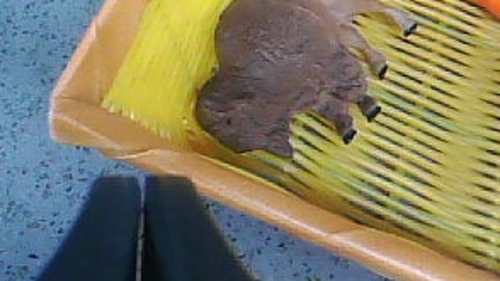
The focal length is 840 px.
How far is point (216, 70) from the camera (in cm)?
28.6
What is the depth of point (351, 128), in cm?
27.8
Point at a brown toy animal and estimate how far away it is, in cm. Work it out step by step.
Pixel: (288, 38)
Endpoints: (217, 32), (379, 104)
Size in the image = √((379 − 217)² + (104 − 32)²) = 177 px
Physical size ≈ 5.9 cm
Distance = focal length × physical size ÷ size in the image = 840 × 5.9 ÷ 177 = 28.0 cm
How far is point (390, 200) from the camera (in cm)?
28.6
